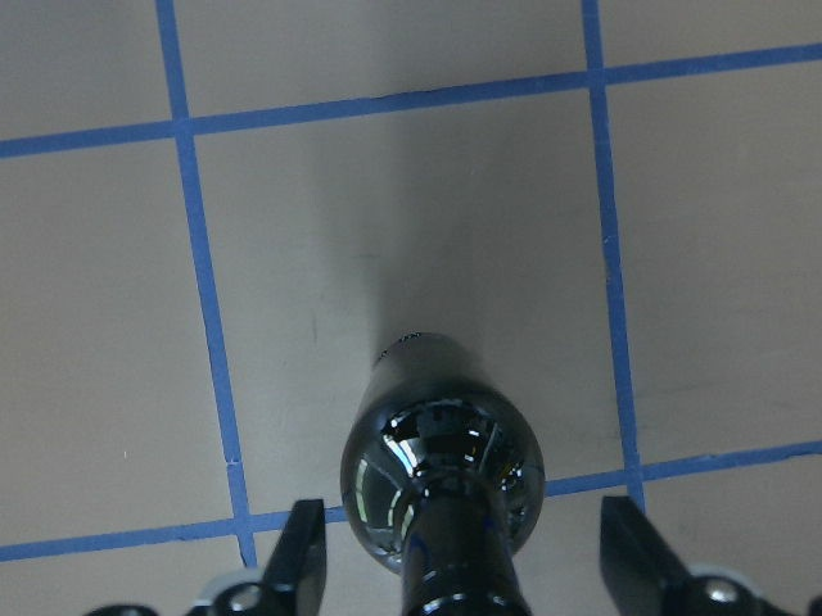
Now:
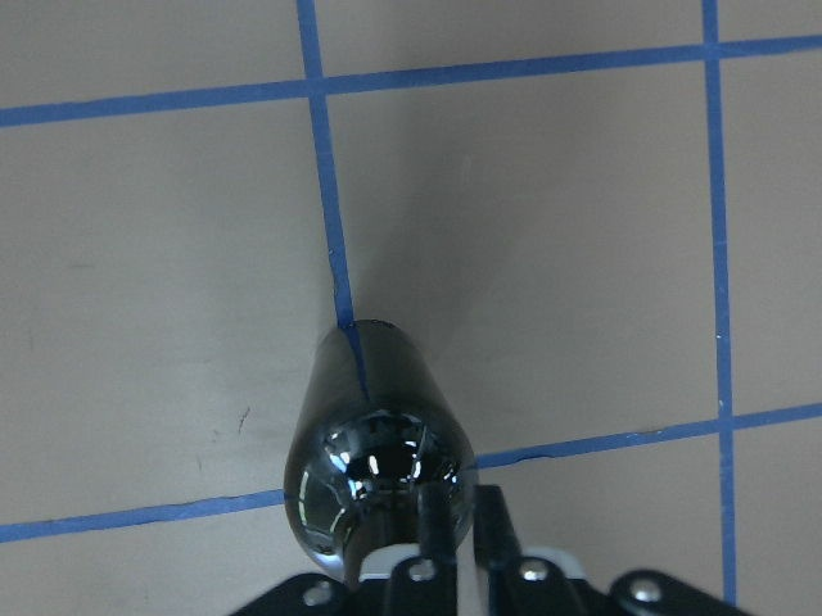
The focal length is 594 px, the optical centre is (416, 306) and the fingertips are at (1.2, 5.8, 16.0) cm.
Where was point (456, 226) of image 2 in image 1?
[729, 213]
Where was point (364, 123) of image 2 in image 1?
[642, 112]
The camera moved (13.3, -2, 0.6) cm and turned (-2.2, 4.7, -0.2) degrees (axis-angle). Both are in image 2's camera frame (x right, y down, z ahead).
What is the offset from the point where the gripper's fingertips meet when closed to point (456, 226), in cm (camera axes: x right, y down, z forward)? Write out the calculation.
Same point in image 1: (729, 213)
Lens distortion: small
With the camera's turn undone = (729, 213) rotated by (2.2, -4.7, 0.2) degrees = (671, 194)
Parallax in x = 671 - 456 = 215 px
Pixels from centre = 671 - 416 = 255 px
Depth = (focal length × move right - pixels from centre × move ahead) / parallax = (594 × 13.3 - 255 × 0.6) / 215 = (7900.2 - 153) / 215 = 7747.2 / 215 = 36.0 cm
Right of the camera = (x - centre x) × depth / focal length = (456 - 416) × 36.0 / 594 = 2.4 cm
Down from the camera = (y - centre y) × depth / focal length = (226 - 306) × 36.0 / 594 = -4.8 cm
Offset = (right, down, depth) - fingertips = (2.4, -4.8, 36.0) - (1.2, 5.8, 16.0) = (1.2, -10.6, 20.0) cm
Would closing now pinch that exact spot? no
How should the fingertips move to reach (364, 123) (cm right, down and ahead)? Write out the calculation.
Same point in image 1: (642, 112)
Lens distortion: small
With the camera's turn undone = (642, 112) rotated by (2.2, -4.7, 0.2) degrees = (591, 93)
Parallax in x = 591 - 364 = 227 px
Pixels from centre = 591 - 416 = 175 px
Depth = (focal length × move right - pixels from centre × move ahead) / parallax = (594 × 13.3 - 175 × 0.6) / 227 = (7900.2 - 105) / 227 = 7795.2 / 227 = 34.3 cm
Right of the camera = (x - centre x) × depth / focal length = (364 - 416) × 34.3 / 594 = -3.0 cm
Down from the camera = (y - centre y) × depth / focal length = (123 - 306) × 34.3 / 594 = -10.6 cm
Offset = (right, down, depth) - fingertips = (-3.0, -10.6, 34.3) - (1.2, 5.8, 16.0) = (-4.2, -16.4, 18.3) cm
Would closing now pinch that exact spot? no
